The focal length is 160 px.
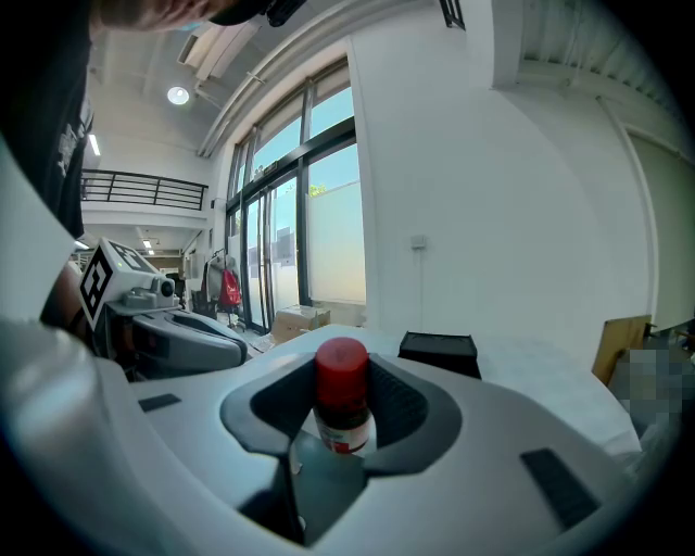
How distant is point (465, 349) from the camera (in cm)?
42.6

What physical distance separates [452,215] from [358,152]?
0.846 metres

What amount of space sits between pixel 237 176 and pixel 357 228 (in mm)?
3777

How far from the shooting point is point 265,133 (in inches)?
100.40

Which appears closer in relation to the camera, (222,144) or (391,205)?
(391,205)

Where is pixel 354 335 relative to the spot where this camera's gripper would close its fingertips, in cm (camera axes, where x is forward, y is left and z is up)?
(71.5, -5.4, -25.9)

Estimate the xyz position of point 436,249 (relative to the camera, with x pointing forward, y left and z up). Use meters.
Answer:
(0.897, -0.538, 0.155)

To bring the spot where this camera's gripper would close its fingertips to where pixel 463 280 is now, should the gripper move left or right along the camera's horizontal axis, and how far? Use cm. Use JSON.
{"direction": "right", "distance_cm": 68.1}

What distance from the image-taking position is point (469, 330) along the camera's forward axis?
31.60 inches

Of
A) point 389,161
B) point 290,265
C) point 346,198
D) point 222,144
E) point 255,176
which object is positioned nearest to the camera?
point 389,161

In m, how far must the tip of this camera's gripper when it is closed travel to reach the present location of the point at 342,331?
0.812

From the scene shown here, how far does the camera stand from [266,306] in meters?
2.394

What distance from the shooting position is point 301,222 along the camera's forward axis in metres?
1.893

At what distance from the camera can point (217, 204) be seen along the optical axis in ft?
10.326

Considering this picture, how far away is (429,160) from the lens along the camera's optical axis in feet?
2.810

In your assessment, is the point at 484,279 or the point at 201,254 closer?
the point at 484,279

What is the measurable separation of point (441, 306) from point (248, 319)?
3.154 m

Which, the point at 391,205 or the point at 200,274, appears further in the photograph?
the point at 200,274

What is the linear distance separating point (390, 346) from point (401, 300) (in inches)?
17.07

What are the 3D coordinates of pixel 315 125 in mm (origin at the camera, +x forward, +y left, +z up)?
(1789, 419, 2088)

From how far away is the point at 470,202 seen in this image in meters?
0.761

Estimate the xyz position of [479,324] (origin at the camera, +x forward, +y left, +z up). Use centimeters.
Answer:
(77.2, -77.4, -28.4)

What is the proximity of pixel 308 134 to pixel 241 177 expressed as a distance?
225.2 centimetres

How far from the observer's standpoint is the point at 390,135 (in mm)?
968

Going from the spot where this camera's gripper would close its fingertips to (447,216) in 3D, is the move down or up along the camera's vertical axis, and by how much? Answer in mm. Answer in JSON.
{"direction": "up", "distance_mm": 398}

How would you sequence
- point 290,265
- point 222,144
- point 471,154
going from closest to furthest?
point 471,154, point 290,265, point 222,144

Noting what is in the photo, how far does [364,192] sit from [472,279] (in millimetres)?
909
